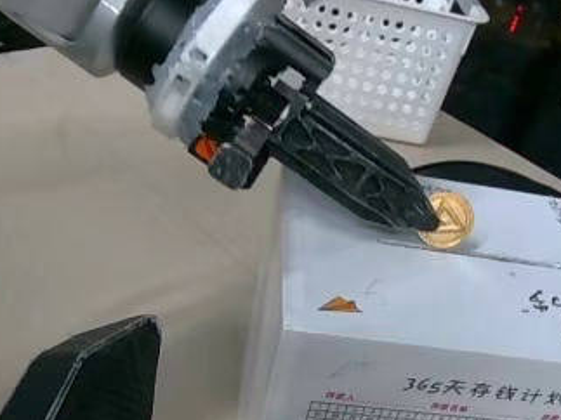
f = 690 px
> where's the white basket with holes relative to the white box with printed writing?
behind the box
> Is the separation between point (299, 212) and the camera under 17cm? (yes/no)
No
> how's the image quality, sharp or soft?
a bit soft and low-res
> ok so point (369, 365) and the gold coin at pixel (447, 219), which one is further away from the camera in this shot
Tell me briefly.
The farther one is the gold coin at pixel (447, 219).
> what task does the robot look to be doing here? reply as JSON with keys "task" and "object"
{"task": "putting a coin into or picking it from a slot in a white box", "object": "gold coin"}
